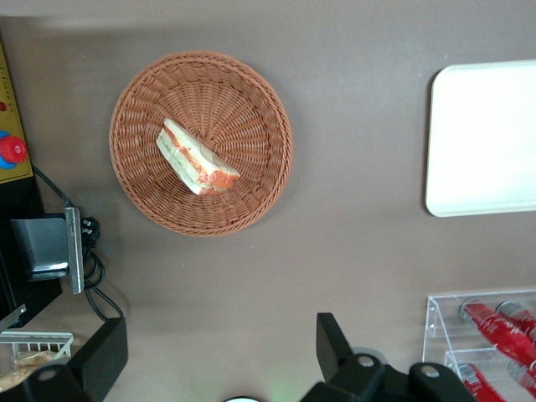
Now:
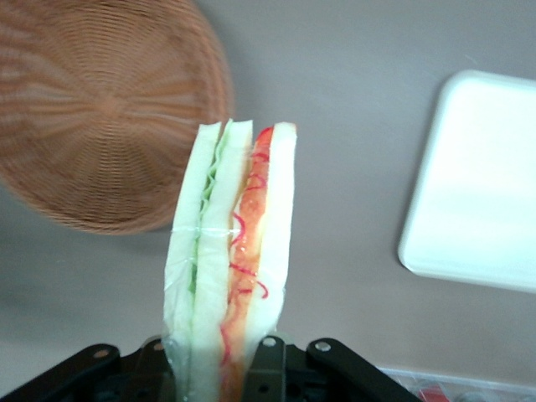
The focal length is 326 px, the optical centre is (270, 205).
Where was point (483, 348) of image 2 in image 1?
[507, 265]
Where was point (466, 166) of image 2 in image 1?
[462, 132]
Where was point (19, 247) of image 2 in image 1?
[156, 259]
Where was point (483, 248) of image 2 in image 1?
[489, 188]
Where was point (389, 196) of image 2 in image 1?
[411, 166]
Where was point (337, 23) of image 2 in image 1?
[349, 55]
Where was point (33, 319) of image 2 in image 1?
[172, 310]
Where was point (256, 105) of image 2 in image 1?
[304, 123]
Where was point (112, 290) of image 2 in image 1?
[224, 277]
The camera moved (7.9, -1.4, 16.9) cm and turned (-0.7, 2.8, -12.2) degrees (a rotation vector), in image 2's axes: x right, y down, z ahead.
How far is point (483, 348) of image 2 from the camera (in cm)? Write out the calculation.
In image 1: (507, 265)
Lens distortion: small
Without the rotation = (507, 265) rotated by (0.7, -2.8, 12.2) degrees = (466, 304)
Shift in y = 304 − 348 = -44 px
Pixels from centre = 304 − 205 = 99 px
Depth = (focal length × move down − pixels from centre × move ahead) ÷ shift = (326 × (-1.4) − 99 × 16.9) ÷ (-44) = (-456.4 − 1673.1) ÷ (-44) = -2129.5 ÷ (-44) = 48.4 cm
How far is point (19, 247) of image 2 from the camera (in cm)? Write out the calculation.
In image 1: (156, 259)
Lens distortion: small
Without the rotation = (156, 259) rotated by (0.7, -2.8, 12.2) degrees = (129, 229)
Shift in x = 129 − 19 = 110 px
Pixels from centre = 129 − 270 = -141 px
Depth = (focal length × move right − pixels from centre × move ahead) ÷ shift = (326 × 7.9 − (-141) × 16.9) ÷ 110 = (2575.4 − (-2382.9)) ÷ 110 = 4958.3 ÷ 110 = 45.1 cm
